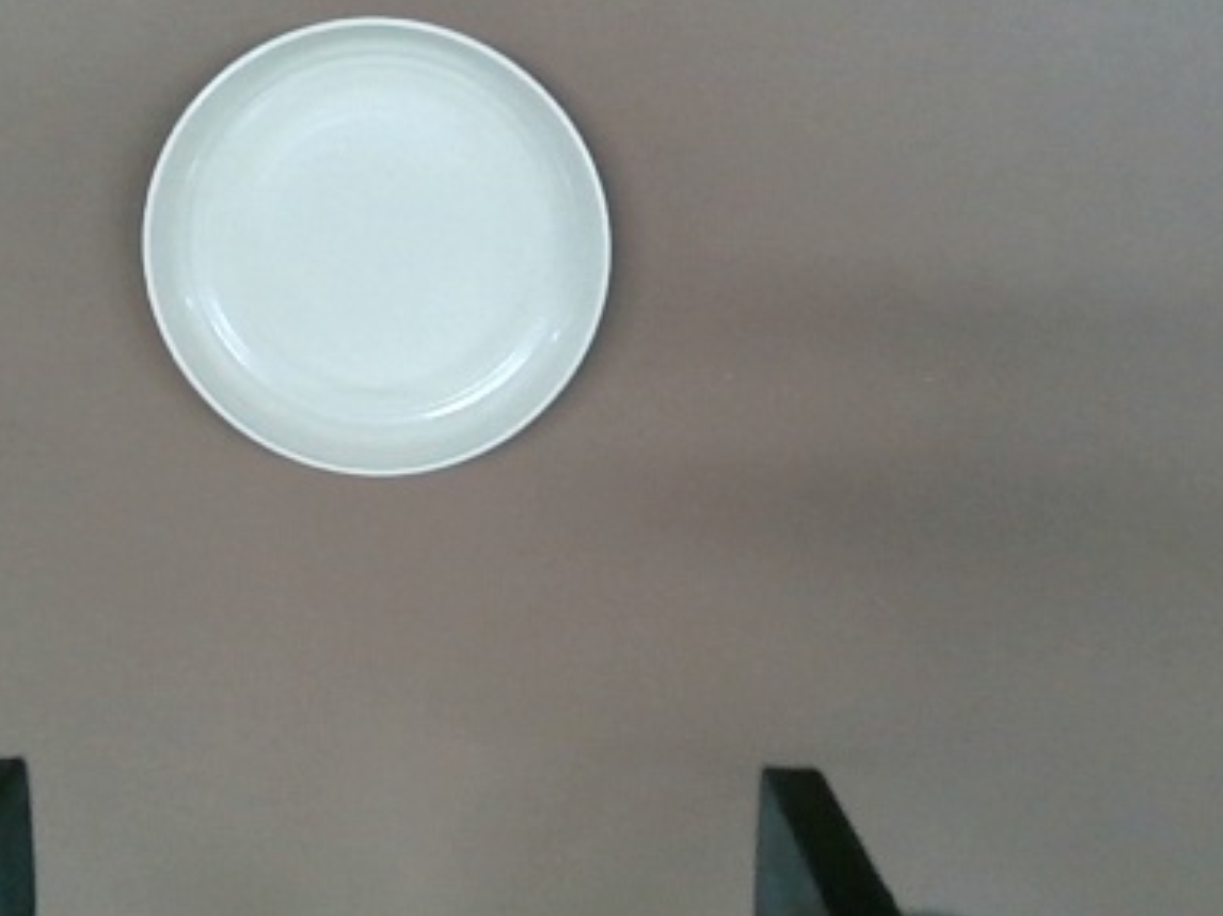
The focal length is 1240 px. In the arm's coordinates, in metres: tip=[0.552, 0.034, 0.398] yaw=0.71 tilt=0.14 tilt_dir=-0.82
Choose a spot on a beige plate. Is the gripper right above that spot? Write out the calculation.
Beige plate: at (376, 248)
Spot straight below the gripper: (447, 255)
Gap right in the picture ≈ -0.031 m
Gap up in the picture ≈ 0.004 m
Picture right, in the arm's axes = (cos(yaw), sin(yaw)) = (cos(0.71), sin(0.71)) = (0.758, 0.652)
Picture up, in the arm's axes = (-sin(yaw), cos(yaw)) = (-0.652, 0.758)
Move = gap right × picture right + gap up × picture up = -0.031 × (0.758, 0.652) + 0.004 × (-0.652, 0.758) = (-0.026, -0.017) m
Goal = tip + move = (0.552, 0.034) + (-0.026, -0.017) = (0.526, 0.017) m
Length of the move = √((-0.026)² + (-0.017)²) = 0.031 m
Lined up (within 0.02 m)? 0.031 ≥ 0.02, so no
